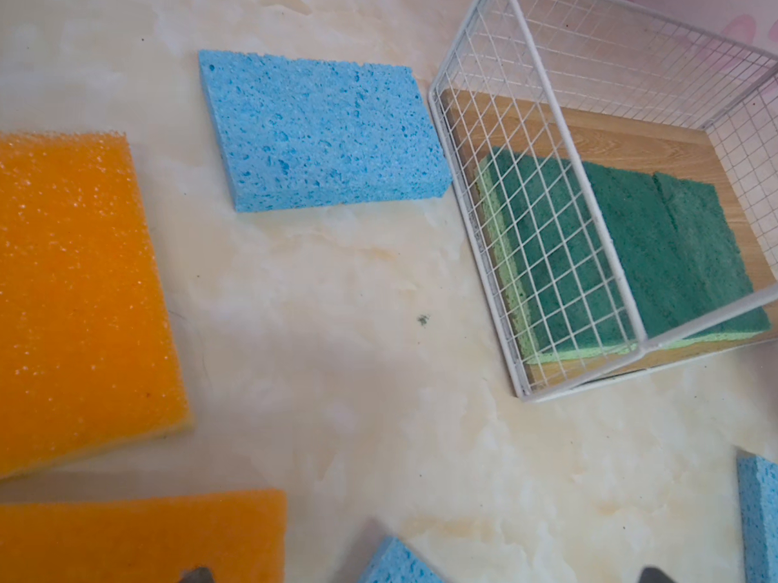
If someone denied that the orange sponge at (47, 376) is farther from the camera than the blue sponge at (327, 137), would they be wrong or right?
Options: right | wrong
right
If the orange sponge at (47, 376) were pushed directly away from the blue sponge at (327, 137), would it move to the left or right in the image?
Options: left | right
left
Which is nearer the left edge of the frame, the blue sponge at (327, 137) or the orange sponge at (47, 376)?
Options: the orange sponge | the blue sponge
the orange sponge
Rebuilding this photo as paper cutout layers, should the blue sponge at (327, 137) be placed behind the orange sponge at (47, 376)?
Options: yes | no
yes
